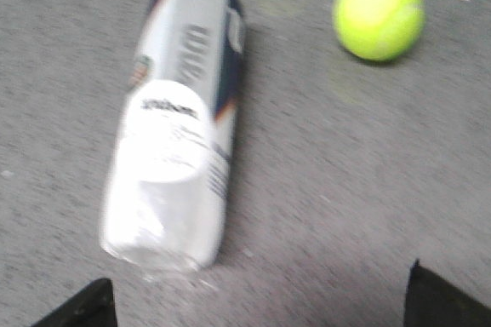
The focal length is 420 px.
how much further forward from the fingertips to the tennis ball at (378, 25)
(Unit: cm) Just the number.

24.8

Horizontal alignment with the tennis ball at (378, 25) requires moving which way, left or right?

right

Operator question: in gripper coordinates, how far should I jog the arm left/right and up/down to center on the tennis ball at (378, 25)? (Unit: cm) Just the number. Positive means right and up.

(9.0, 7.4)

